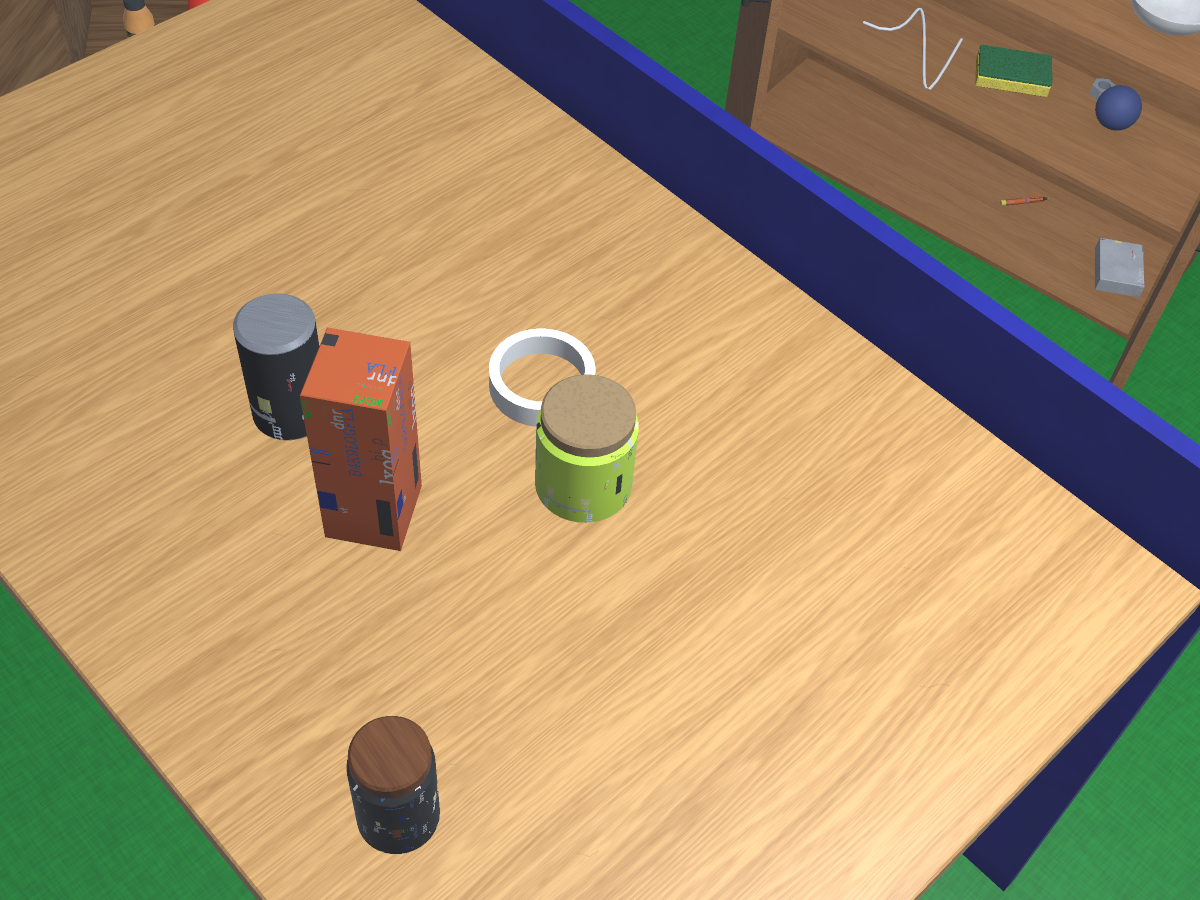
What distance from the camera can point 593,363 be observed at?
1314 millimetres

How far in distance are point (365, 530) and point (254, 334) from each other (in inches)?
7.14

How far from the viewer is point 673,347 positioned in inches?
53.61

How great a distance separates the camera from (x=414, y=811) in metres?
1.004

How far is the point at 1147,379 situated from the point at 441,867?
1.579 m

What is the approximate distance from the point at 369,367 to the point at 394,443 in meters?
0.064

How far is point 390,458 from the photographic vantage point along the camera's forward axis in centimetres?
111.0

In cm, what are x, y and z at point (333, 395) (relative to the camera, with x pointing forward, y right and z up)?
(106.9, -19.3, 4.0)

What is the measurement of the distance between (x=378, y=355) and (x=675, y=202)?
0.487 metres

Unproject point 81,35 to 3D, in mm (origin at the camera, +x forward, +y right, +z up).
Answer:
(2251, -792, 634)

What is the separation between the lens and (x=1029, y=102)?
2.270 meters

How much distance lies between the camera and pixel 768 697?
1148mm

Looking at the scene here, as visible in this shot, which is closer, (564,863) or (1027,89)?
(564,863)

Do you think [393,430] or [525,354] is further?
[525,354]

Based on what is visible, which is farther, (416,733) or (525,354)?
(525,354)

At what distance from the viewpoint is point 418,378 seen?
4.344 feet

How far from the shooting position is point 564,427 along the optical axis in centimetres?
116.5

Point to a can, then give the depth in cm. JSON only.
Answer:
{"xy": [276, 360], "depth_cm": 118.6}
